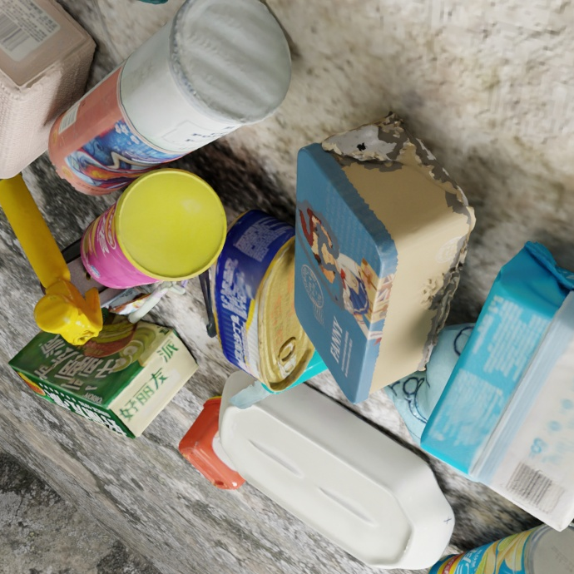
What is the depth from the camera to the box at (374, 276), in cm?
44.5
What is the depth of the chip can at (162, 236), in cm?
57.6
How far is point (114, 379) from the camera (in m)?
0.867
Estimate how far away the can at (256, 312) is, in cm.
55.9
